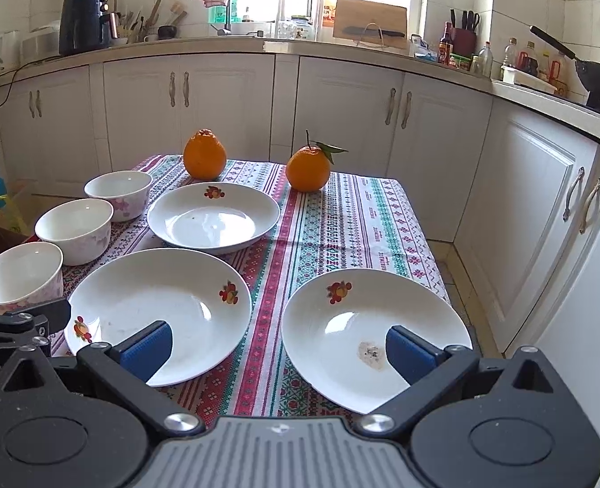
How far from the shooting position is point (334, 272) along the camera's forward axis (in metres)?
0.349

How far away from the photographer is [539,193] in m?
0.767

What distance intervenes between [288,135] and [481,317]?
977mm

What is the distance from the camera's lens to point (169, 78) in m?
1.118

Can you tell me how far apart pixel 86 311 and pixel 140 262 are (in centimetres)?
8.6

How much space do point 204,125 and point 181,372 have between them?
3.818ft

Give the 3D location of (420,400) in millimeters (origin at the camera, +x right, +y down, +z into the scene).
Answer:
(27, 34, 64)

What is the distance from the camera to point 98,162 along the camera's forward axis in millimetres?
1326

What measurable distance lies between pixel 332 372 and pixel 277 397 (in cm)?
5.3

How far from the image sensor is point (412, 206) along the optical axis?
1.329m

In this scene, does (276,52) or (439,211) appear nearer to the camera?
(276,52)

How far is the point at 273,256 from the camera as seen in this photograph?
0.419m

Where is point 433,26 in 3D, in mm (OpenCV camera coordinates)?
(682, -1081, 1307)

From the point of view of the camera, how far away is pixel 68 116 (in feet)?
3.941

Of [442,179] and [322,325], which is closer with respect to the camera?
[322,325]

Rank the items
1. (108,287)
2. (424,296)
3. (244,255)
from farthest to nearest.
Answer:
(244,255) > (424,296) > (108,287)

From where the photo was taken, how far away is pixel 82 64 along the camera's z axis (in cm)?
104.6

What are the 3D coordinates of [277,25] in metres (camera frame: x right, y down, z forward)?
(-0.091, -1.034, 1.328)

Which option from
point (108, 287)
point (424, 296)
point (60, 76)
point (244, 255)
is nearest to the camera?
point (108, 287)

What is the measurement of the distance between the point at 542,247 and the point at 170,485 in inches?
38.60

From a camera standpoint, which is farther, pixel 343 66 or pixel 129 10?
pixel 129 10

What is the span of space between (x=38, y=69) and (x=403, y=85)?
1621mm

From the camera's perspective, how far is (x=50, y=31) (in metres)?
1.052
